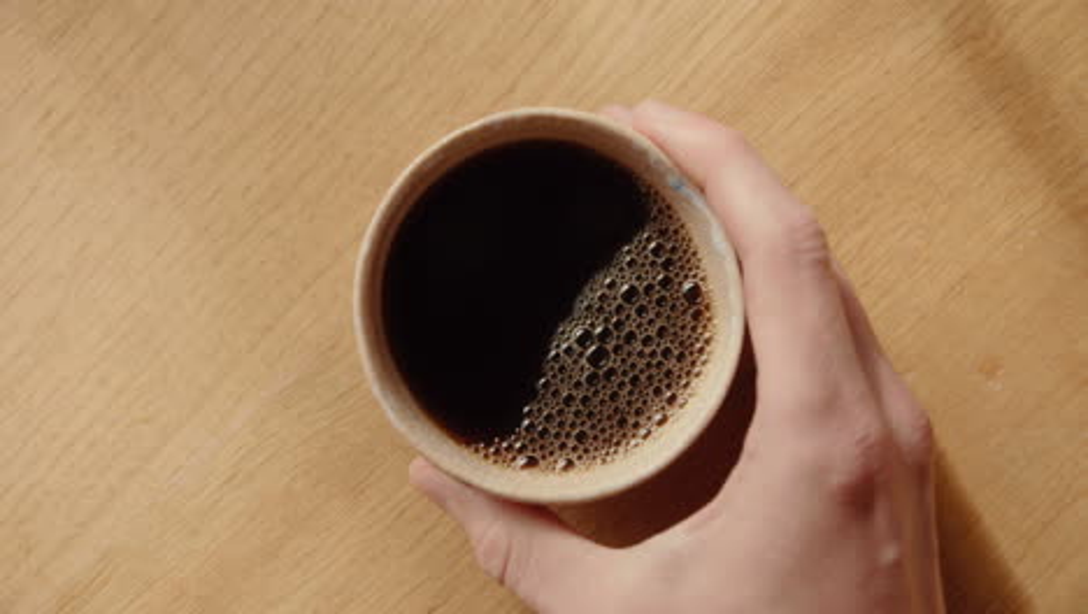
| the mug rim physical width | 0.08 m |
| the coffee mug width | 0.09 m |
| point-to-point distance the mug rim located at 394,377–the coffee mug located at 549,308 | 0.04 m |
